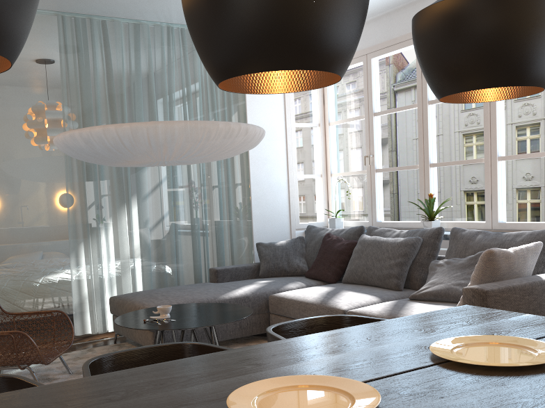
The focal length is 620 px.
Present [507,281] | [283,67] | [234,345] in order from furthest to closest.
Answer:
[234,345] > [507,281] > [283,67]

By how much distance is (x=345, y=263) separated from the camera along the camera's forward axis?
514cm

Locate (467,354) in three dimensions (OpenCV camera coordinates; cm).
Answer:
(56, 44, 177)

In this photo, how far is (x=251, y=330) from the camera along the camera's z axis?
15.6 feet

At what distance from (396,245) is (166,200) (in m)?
2.16

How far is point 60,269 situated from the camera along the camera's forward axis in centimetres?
510

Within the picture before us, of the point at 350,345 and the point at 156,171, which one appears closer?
the point at 350,345

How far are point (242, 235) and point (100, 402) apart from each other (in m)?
4.58

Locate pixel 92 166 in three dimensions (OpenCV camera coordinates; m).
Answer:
(-1.55, -0.32, 5.27)

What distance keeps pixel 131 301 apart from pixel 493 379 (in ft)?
12.0

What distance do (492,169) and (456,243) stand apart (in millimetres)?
847

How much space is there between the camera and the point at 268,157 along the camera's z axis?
622 cm

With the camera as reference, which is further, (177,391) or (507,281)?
(507,281)

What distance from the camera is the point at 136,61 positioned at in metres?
5.51

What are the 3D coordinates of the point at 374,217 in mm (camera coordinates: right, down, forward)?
(987, 138, 5996)

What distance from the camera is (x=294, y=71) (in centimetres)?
155

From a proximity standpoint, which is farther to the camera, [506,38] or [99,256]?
[99,256]

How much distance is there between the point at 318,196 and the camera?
4397 centimetres

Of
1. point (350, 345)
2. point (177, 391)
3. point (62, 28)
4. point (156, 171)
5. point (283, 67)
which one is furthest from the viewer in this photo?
point (156, 171)

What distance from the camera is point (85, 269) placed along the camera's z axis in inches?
205

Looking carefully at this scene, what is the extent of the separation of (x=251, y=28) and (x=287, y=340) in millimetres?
1150

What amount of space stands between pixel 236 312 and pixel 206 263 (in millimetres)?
2138

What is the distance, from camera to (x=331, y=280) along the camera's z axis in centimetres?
509
